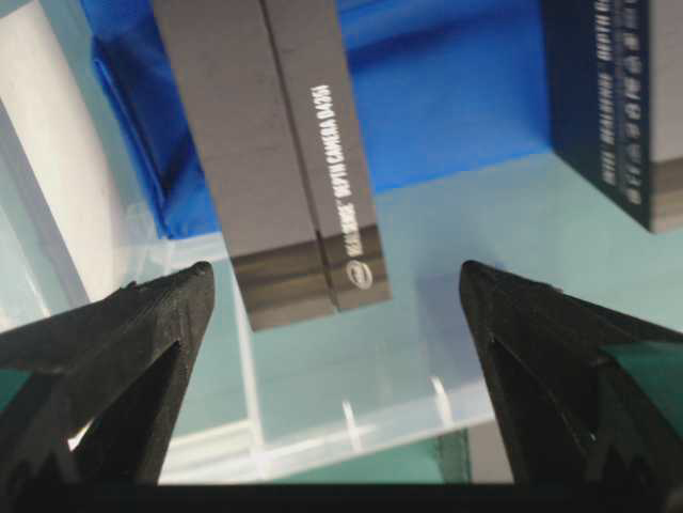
- Point (x=222, y=283) is how far from the camera? [cm] Roughly is fine. Spell it out.
- thirty centimetres
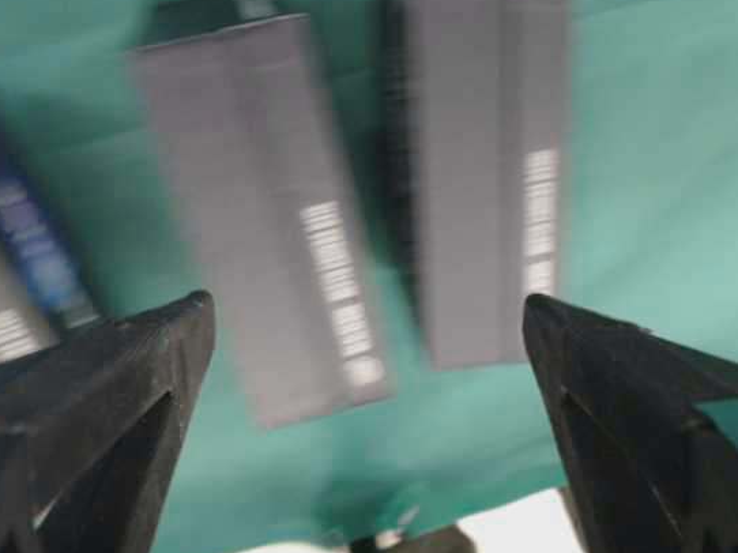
- Point (x=482, y=446) is how far from the camera? [cm] Roughly is fine. Spell it out.
- forty-five centimetres
